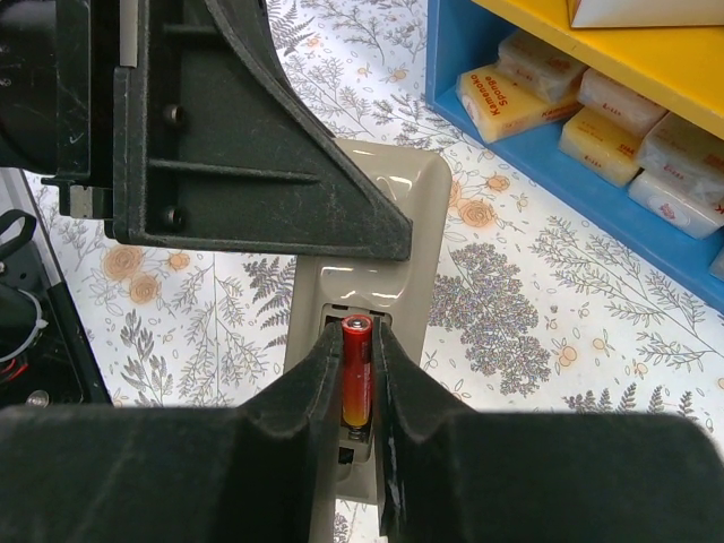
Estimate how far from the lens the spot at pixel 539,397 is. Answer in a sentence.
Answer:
The distance from the camera to the spot at pixel 539,397 is 0.33 m.
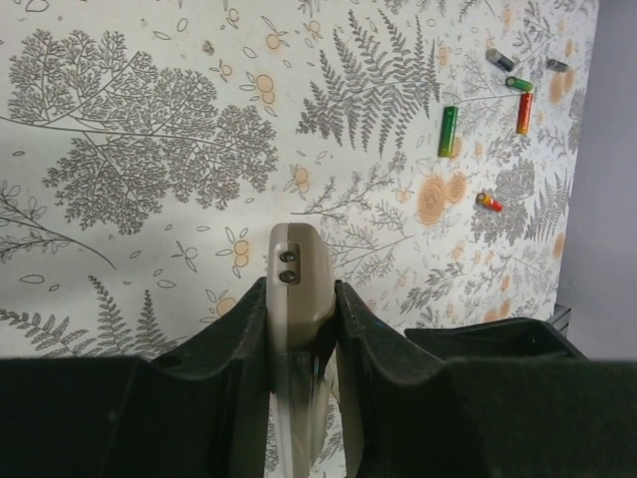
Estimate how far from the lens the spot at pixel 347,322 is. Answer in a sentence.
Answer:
The distance from the camera to the spot at pixel 347,322 is 0.10 m.
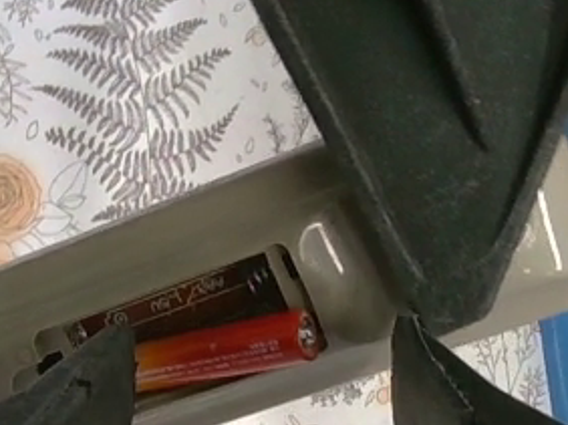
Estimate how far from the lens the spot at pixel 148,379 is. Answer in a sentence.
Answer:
The distance from the camera to the spot at pixel 148,379 is 0.16 m.
